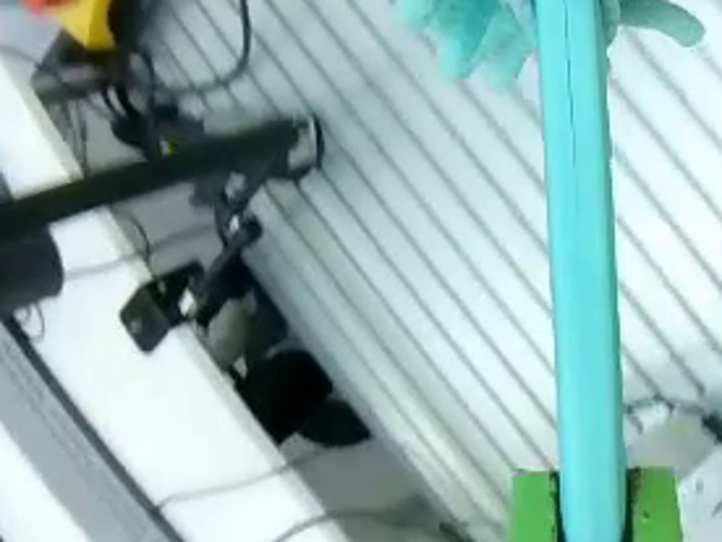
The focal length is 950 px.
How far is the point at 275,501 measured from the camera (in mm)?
782

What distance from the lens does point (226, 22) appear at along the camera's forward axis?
0.745 m

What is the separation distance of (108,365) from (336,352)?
0.734 feet

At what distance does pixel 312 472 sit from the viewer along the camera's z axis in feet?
2.600

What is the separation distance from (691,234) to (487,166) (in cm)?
14.9

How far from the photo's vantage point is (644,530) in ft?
0.402

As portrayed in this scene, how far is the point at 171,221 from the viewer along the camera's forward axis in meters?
0.788

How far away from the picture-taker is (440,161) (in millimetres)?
664

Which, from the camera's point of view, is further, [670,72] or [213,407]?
[213,407]

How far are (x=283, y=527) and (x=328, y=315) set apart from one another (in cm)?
18.3

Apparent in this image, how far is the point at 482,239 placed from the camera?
665 mm

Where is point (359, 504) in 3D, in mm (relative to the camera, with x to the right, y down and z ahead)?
(-4, 191, 774)

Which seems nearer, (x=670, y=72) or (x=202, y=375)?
(x=670, y=72)

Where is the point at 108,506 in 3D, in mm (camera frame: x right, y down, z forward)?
(-267, 242, 957)

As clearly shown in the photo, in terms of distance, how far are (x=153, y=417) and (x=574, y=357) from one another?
0.761 meters

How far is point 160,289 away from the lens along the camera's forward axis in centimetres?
77.3

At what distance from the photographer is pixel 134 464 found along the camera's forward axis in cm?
89.7

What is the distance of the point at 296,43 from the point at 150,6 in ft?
0.520

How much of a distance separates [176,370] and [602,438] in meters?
0.701

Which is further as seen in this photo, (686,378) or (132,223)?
(132,223)

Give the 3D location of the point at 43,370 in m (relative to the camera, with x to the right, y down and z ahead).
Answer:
(-0.328, 0.101, 0.944)
